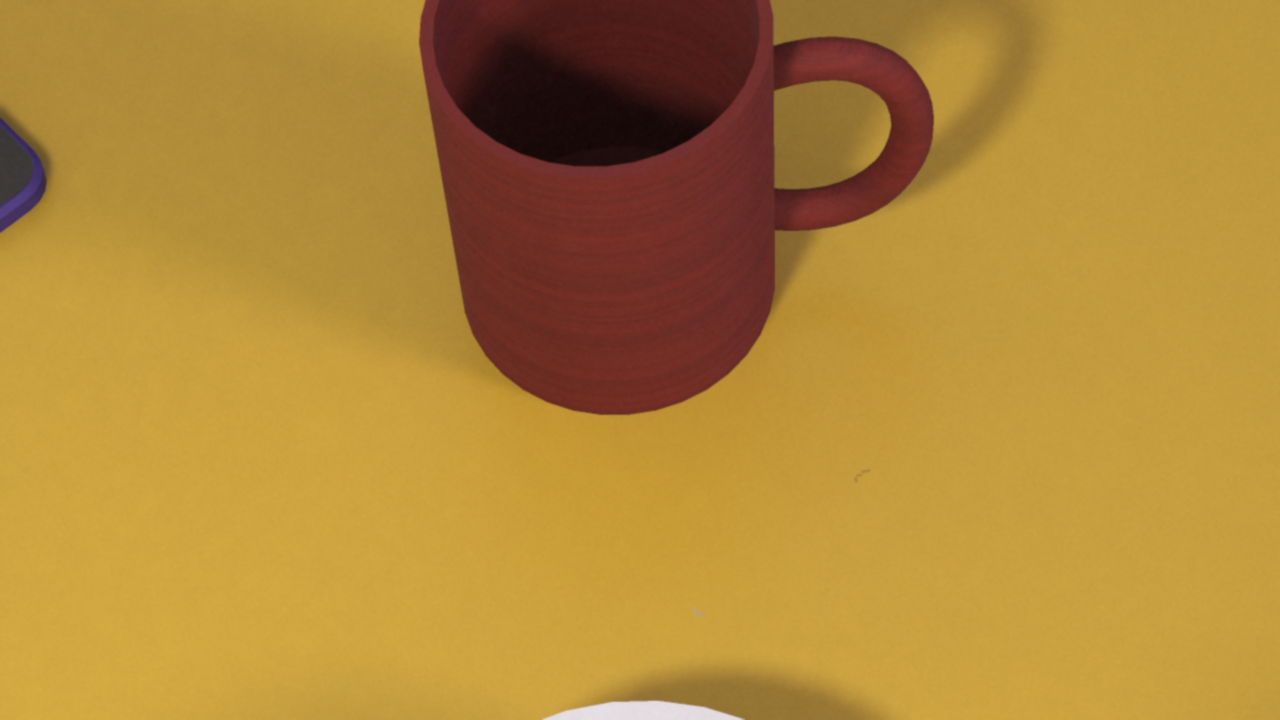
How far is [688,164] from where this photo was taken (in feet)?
2.268

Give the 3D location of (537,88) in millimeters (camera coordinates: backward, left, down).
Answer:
(-779, 24, -65)

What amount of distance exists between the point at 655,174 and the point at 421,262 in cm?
12.6

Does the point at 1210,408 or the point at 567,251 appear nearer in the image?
the point at 567,251

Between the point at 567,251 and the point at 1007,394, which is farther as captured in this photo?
the point at 1007,394

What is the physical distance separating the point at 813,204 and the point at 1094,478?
9.2cm

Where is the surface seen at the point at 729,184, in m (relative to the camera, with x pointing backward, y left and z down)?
(-0.711, -0.020, -0.038)

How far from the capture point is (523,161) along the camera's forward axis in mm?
689

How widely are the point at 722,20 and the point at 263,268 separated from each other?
0.138 m

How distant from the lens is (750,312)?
769 mm

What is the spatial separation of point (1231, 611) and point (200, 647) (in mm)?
237

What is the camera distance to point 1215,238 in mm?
794

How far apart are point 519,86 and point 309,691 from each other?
151mm

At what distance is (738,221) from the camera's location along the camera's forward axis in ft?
2.388

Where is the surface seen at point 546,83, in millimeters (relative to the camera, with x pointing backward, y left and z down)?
(-779, 22, -66)

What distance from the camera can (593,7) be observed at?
75.8 centimetres

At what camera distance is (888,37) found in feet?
2.715

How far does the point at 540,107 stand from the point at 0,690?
0.188 m

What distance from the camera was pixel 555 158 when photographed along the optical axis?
0.808m

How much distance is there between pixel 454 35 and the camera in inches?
28.71
